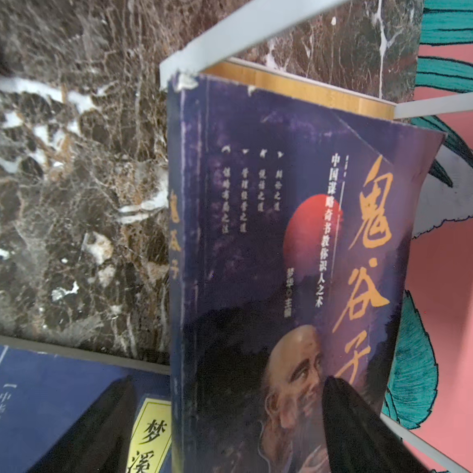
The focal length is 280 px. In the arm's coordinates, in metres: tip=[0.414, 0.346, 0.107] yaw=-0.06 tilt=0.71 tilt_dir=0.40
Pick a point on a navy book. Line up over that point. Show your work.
Navy book: pixel (297, 179)
Going straight down, the gripper lands at: (203, 374)
Offset right in the picture ≈ 0.041 m
Offset up in the picture ≈ 0.069 m
Picture right, in the arm's axes = (cos(yaw), sin(yaw)) = (cos(-0.06), sin(-0.06)) = (0.998, -0.060)
Picture up, in the arm's axes = (-sin(yaw), cos(yaw)) = (0.060, 0.998)
Move = offset right × picture right + offset up × picture up = 0.041 × (0.998, -0.060) + 0.069 × (0.060, 0.998) = (0.045, 0.066) m
Target = tip + move = (0.414, 0.346) + (0.045, 0.066) = (0.459, 0.412) m
Length of the move = √(0.045² + 0.066²) = 0.080 m
Lined up before moving (within 0.02 m)? 0.080 ≥ 0.02, so no
